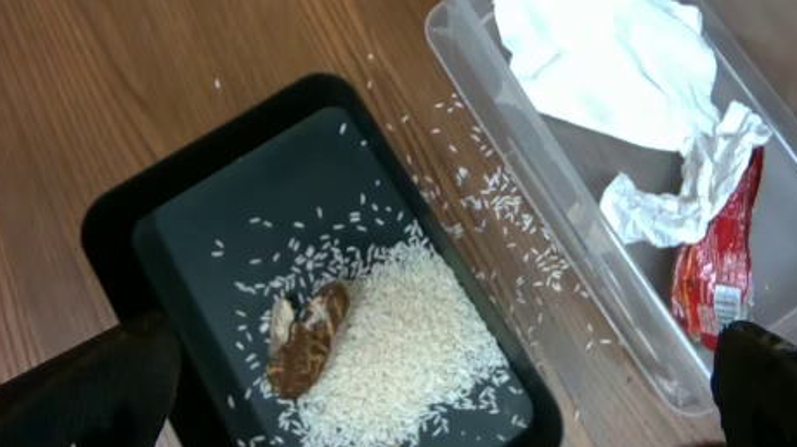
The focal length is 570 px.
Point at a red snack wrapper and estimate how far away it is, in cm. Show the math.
Position in the image: (711, 291)
Opposite edges: (684, 244), (748, 250)
Apparent span = sqrt((748 - 684)^2 + (250 - 244)^2) = 64 px
Physical span: about 4.1 cm
Depth = focal length * physical span / apparent span = 570 * 4.1 / 64 = 36.5 cm
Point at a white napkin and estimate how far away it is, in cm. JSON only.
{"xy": [614, 59], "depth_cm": 38.9}
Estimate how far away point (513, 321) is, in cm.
36.7
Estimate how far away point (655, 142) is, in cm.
38.4
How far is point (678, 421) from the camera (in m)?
0.355
